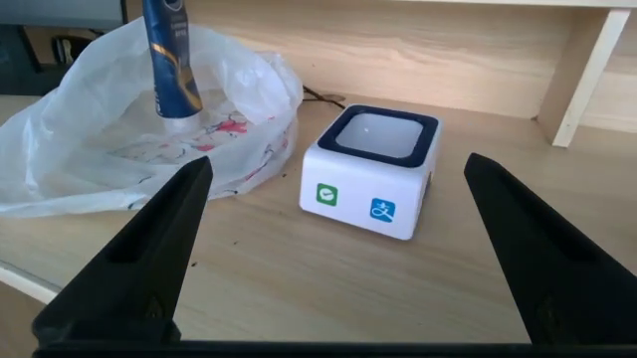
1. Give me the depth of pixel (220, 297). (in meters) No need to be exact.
0.21 m
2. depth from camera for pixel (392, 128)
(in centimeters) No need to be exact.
29 cm
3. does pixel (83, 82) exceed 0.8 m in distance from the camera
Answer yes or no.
No
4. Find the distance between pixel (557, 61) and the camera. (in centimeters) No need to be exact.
45 cm
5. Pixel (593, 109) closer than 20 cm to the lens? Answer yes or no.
No
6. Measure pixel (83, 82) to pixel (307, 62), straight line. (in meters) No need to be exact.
0.36 m
